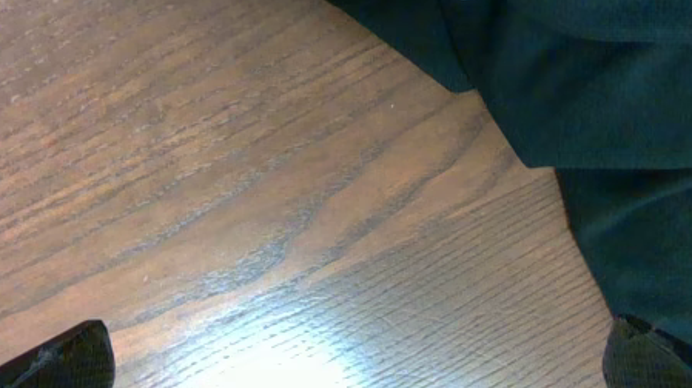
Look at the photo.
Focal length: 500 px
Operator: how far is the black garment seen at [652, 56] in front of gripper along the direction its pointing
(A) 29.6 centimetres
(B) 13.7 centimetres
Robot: B
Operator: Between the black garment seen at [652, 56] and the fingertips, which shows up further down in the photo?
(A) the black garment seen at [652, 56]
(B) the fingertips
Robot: B
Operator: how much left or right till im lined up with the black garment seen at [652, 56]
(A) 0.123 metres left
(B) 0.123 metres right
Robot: B
